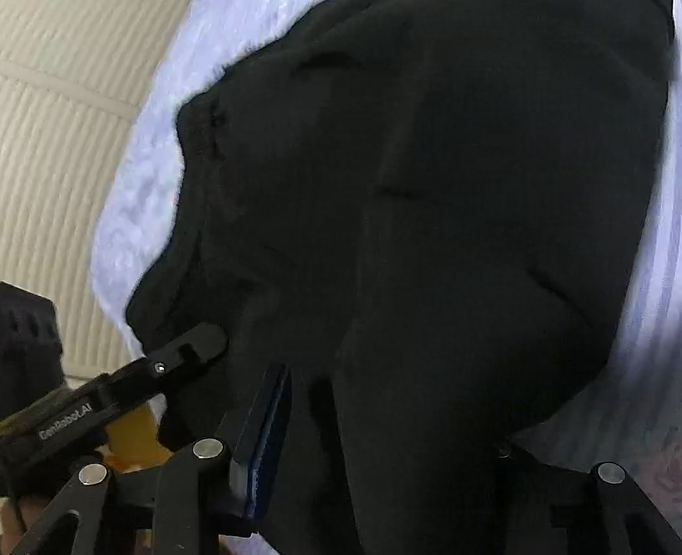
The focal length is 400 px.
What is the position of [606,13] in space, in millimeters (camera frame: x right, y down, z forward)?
(77, -76, 76)

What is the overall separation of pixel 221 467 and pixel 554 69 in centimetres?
13.0

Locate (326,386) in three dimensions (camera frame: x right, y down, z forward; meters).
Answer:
(-0.005, 0.041, 0.144)

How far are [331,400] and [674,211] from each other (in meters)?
0.128

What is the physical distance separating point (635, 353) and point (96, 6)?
1.607 m

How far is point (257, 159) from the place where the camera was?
0.184m

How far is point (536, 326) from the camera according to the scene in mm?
90

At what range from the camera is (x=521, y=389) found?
0.297ft

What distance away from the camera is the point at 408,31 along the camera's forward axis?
12.3 cm

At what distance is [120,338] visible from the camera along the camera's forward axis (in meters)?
1.201

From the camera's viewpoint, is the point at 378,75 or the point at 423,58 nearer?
the point at 423,58

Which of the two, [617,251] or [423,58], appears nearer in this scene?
[617,251]

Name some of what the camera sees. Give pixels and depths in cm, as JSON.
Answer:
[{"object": "pants", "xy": [438, 159], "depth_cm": 11.3}]

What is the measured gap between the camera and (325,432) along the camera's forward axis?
140 millimetres

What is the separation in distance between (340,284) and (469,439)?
8.0 cm

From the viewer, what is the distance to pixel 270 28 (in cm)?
25.8

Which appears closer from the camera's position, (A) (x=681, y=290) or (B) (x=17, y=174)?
(A) (x=681, y=290)

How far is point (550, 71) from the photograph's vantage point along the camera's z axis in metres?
0.088
